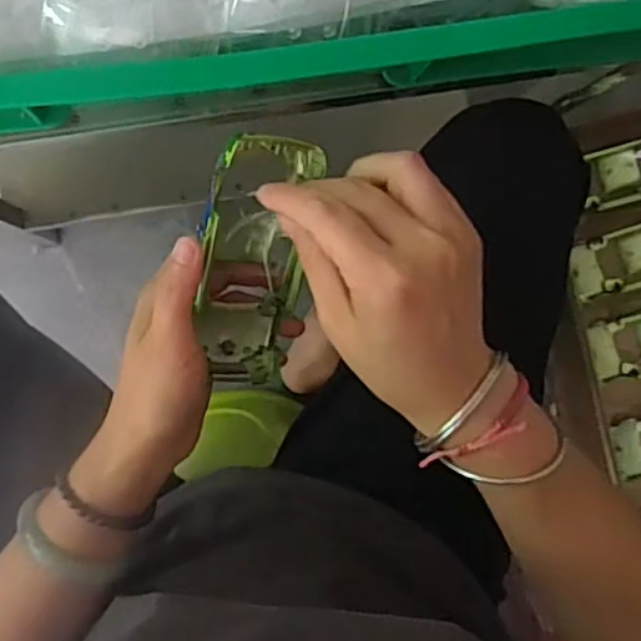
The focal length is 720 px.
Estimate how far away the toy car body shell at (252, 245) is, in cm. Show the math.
Edge pixels: (271, 136), (239, 386)
Physical size ≈ 13.2 cm
Apparent size = √((271 − 239)² + (386 − 136)²) = 252 px
Distance = focal length × physical size ÷ apparent size = 720 × 13.2 ÷ 252 = 37.7 cm
